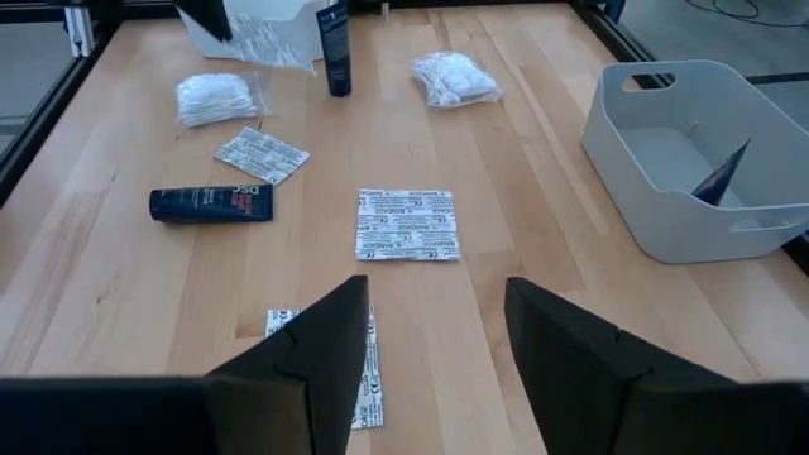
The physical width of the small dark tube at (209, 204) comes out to 32 millimetres.
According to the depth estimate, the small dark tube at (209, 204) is 365 millimetres from the camera.
